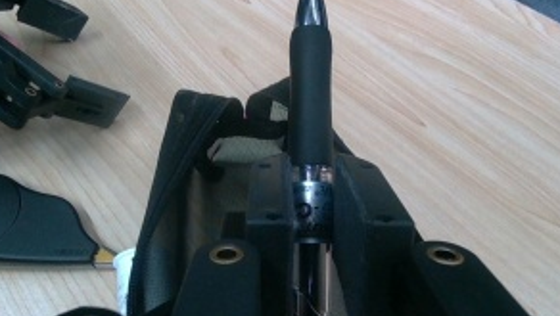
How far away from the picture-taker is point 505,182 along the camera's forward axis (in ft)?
0.83

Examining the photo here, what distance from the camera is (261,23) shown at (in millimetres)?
332

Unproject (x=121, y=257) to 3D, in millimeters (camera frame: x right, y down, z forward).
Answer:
(-70, 44, 181)

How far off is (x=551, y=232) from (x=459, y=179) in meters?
0.06

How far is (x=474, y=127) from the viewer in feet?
0.92

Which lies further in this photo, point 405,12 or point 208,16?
point 405,12

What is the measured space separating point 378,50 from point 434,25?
6.3cm

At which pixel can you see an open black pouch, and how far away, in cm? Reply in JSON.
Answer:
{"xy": [181, 161], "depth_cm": 15.4}

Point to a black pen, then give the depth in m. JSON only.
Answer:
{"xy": [311, 87], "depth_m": 0.123}

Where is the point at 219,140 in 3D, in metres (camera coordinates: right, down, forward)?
(-0.033, -0.009, 0.230)

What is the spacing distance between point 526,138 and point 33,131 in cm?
31.3

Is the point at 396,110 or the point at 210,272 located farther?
the point at 396,110

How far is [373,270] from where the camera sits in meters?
0.08

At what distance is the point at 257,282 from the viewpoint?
0.07 meters

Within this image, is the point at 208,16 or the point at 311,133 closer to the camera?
the point at 311,133

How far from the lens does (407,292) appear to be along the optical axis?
73 mm

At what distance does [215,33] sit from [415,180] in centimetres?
18.4

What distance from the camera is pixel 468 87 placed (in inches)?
11.96

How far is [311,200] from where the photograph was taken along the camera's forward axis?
0.11 meters
